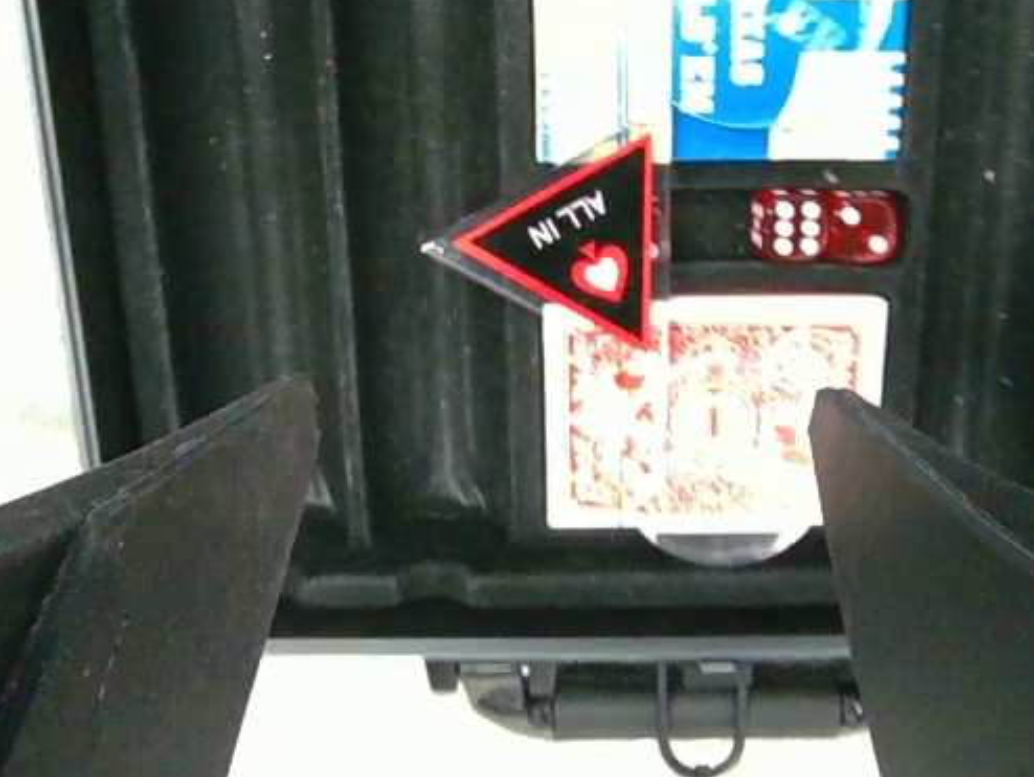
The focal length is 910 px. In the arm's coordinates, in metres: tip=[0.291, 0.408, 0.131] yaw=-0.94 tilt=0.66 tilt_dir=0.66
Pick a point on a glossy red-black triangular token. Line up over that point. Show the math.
Glossy red-black triangular token: at (562, 243)
Spot straight below the gripper: (581, 291)
Offset right in the image ≈ -0.005 m
Offset up in the image ≈ 0.012 m
Image right, in the arm's axes = (cos(yaw), sin(yaw)) = (cos(-0.94), sin(-0.94)) = (0.590, -0.808)
Image up, in the arm's axes = (-sin(yaw), cos(yaw)) = (0.808, 0.590)
Move = offset right * image right + offset up * image up = -0.005 * (0.590, -0.808) + 0.012 * (0.808, 0.590) = (0.007, 0.011) m
Target = tip + move = (0.291, 0.408) + (0.007, 0.011) = (0.298, 0.419) m
Distance to move = sqrt(0.007^2 + 0.011^2) = 0.013 m
Lined up already (within 0.02 m)? 0.013 < 0.02, so yes
